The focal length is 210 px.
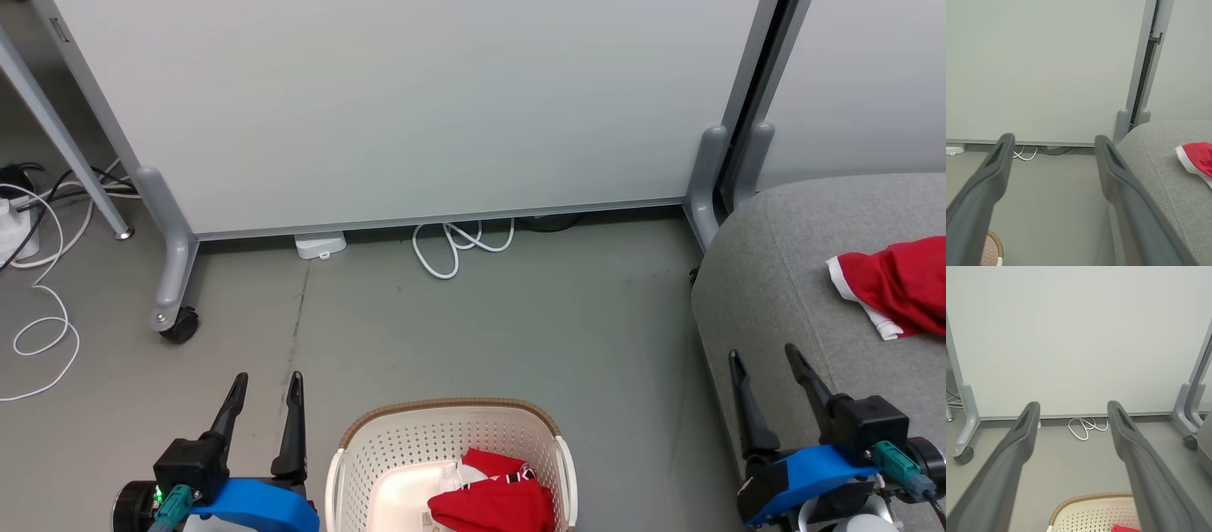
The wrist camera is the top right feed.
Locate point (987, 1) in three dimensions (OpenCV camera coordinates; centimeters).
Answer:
(-26.7, -38.5, 55.1)

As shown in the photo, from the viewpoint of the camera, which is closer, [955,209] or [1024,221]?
[955,209]

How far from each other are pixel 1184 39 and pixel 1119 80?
222 millimetres

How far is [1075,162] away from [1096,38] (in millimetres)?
483

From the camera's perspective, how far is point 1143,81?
0.73m

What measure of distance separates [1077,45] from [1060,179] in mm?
480

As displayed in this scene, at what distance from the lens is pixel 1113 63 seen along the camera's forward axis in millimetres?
674

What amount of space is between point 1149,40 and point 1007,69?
468mm

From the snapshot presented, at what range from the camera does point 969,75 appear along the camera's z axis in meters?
0.67

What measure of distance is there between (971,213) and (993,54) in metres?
0.68

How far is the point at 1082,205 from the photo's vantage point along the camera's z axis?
0.69 m

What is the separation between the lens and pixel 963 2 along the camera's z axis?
0.55 m

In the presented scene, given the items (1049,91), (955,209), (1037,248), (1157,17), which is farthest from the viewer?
(1049,91)

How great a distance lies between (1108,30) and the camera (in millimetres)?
618

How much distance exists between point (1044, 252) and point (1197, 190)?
1.419 ft

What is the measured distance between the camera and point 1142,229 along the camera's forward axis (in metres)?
0.06

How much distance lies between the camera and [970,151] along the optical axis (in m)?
0.86

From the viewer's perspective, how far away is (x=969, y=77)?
66.9 cm

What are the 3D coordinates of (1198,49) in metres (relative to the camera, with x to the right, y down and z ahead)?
(0.369, -0.262, 0.658)

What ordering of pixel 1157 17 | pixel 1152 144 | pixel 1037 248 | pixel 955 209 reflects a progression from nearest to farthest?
pixel 955 209 < pixel 1152 144 < pixel 1037 248 < pixel 1157 17

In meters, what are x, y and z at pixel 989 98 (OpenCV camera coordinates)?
(-0.332, -0.128, 0.717)

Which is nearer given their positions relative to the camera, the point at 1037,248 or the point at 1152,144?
the point at 1152,144

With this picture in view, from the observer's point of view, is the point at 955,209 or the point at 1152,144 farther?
the point at 1152,144
